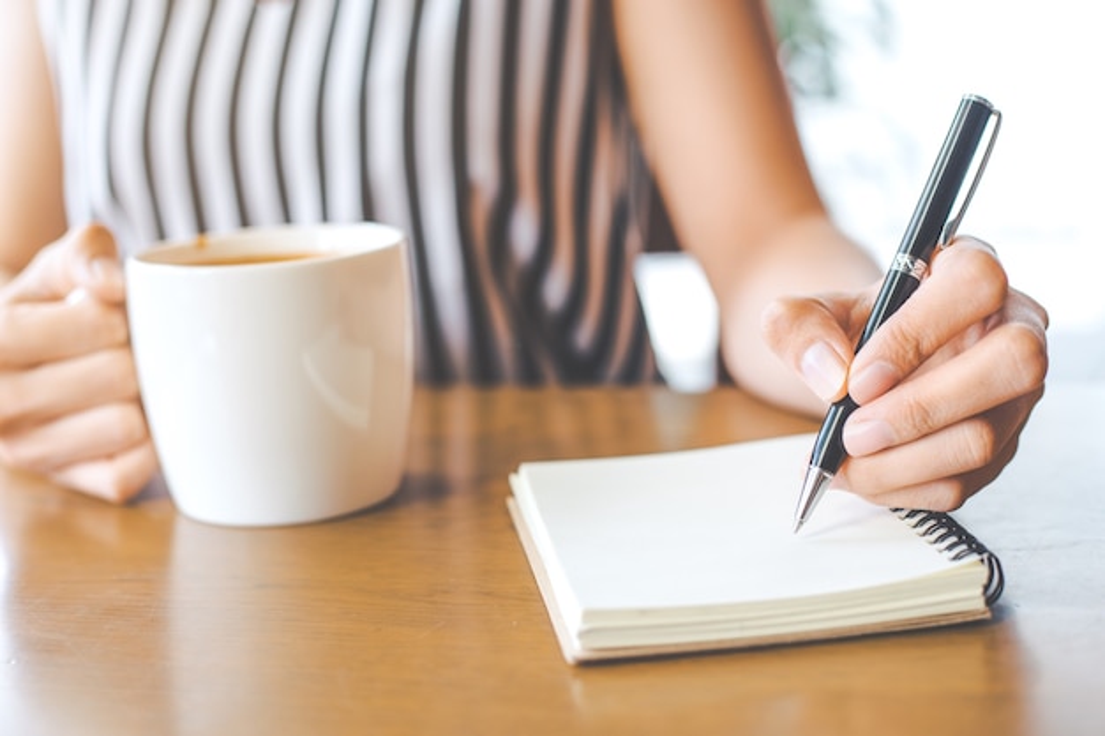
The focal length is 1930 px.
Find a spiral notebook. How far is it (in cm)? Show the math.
Position in the image: (731, 555)
Opposite edges: (519, 533), (999, 576)
Apparent size = √((999 - 519)² + (576 - 533)²) = 482 px
True size ≈ 13.2 cm
Distance from the camera = focal length × true size / apparent size = 1930 × 13.2 / 482 = 52.9 cm
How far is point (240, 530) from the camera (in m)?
0.610
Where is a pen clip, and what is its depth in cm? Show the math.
Position in the image: (975, 180)
Opposite edges: (941, 247), (999, 110)
Apparent size = √((999 - 941)² + (247 - 110)²) = 149 px
True size ≈ 4.4 cm
Distance from the camera = focal length × true size / apparent size = 1930 × 4.4 / 149 = 57.0 cm
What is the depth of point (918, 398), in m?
0.537
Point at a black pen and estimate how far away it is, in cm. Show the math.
Position in the image: (908, 272)
Opposite edges: (795, 530), (985, 103)
Apparent size = √((985 - 795)² + (530 - 103)²) = 467 px
True size ≈ 13.5 cm
Distance from the camera = focal length × true size / apparent size = 1930 × 13.5 / 467 = 55.8 cm
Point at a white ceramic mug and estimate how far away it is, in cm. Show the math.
Position in the image: (278, 368)
Opposite edges: (274, 230), (278, 523)
Apparent size = √((278 - 274)² + (523 - 230)²) = 293 px
True size ≈ 9.1 cm
Distance from the camera = focal length × true size / apparent size = 1930 × 9.1 / 293 = 59.9 cm
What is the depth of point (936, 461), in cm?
54.1
